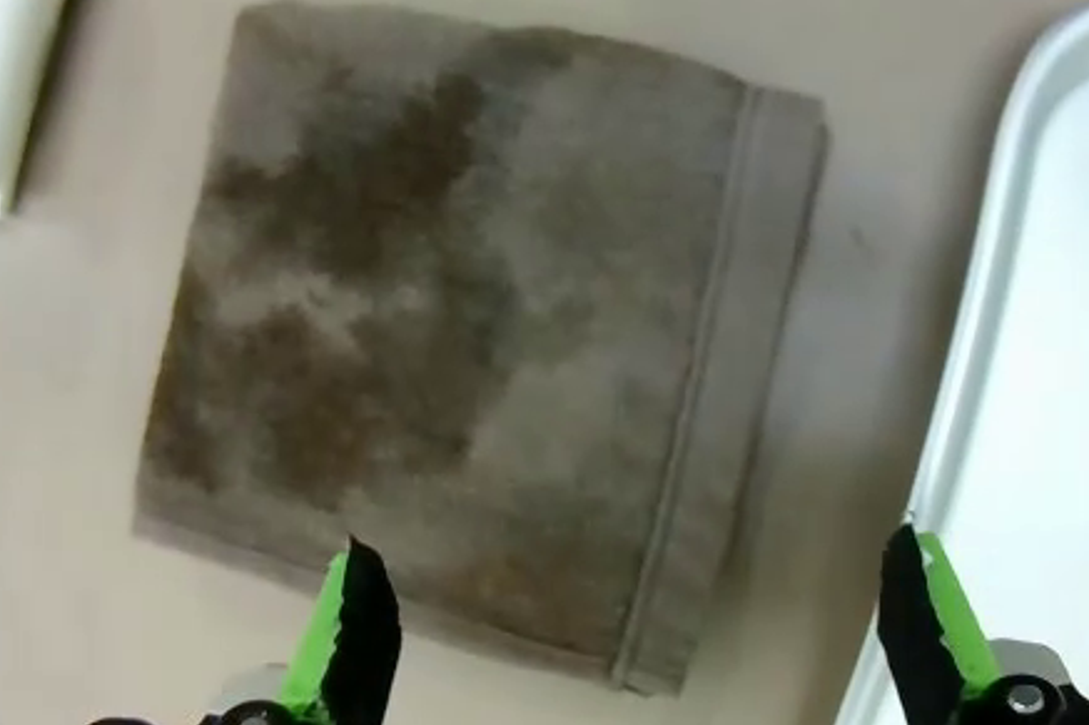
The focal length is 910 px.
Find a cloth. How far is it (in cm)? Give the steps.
Location: (492, 257)
Opposite edges: (409, 603), (543, 30)
Size in pixels = sqrt((543 - 409)^2 + (603 - 30)^2) = 588 px
Real size: about 15.6 cm
Distance from the camera = focal length * real size / size in pixels = 910 * 15.6 / 588 = 24.1 cm
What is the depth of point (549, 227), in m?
0.231
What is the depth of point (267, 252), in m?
0.241
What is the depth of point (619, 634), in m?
0.224
